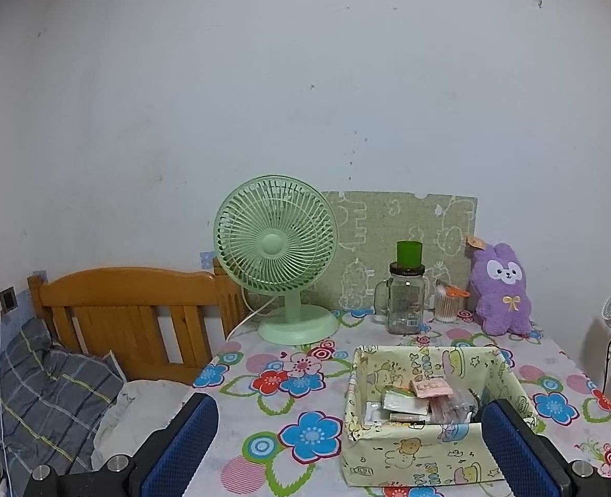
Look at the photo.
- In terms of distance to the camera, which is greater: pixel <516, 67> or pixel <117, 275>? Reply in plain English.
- It's pixel <117, 275>.
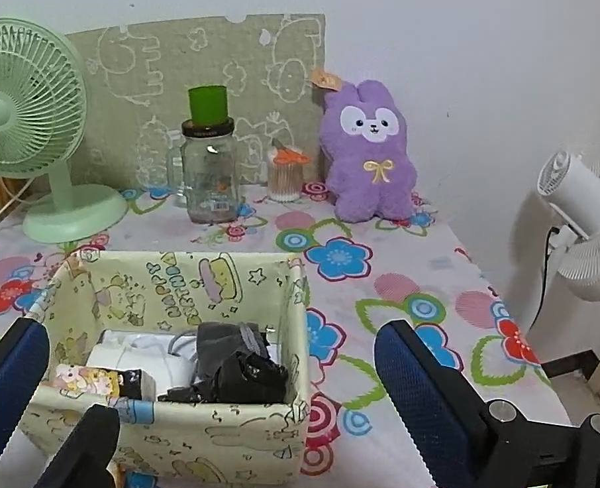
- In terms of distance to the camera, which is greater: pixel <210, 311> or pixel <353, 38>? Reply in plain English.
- It's pixel <353, 38>.
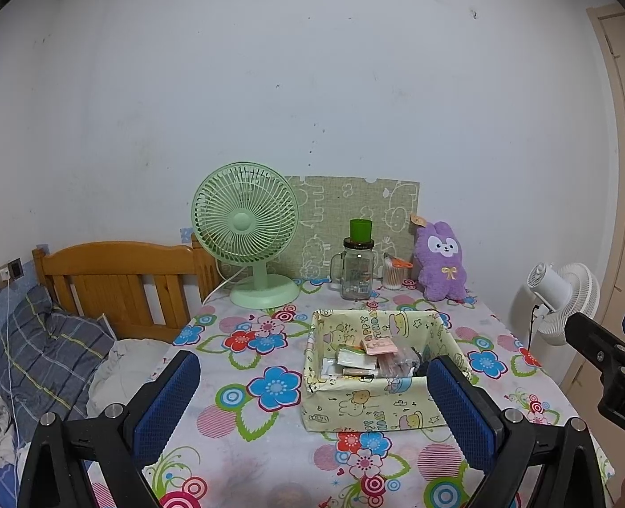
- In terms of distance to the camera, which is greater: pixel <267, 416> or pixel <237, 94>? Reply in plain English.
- It's pixel <237, 94>.
